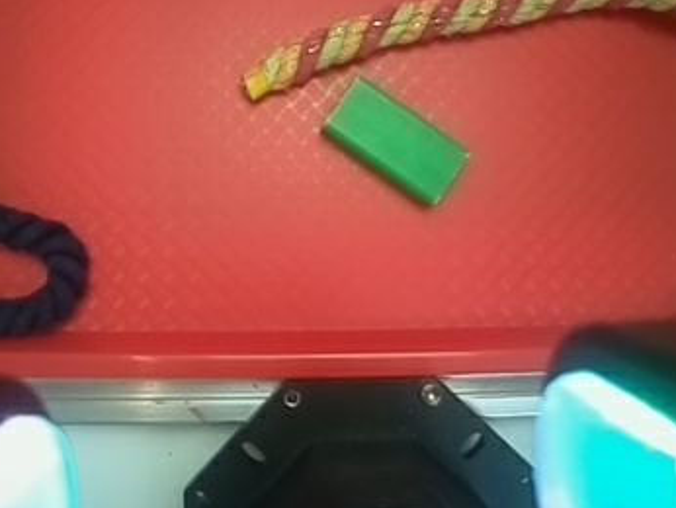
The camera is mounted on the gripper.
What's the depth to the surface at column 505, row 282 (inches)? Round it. 11 in
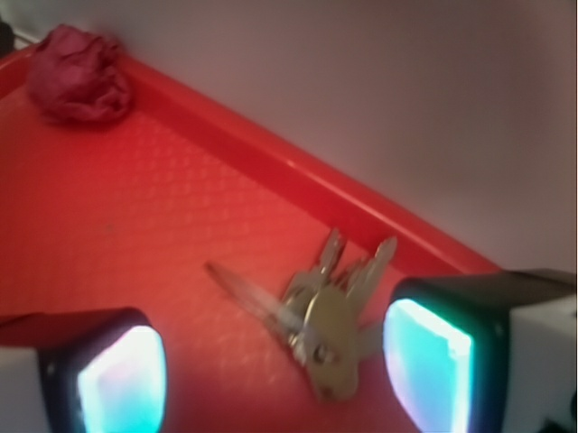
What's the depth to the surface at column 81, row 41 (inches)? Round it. 5 in
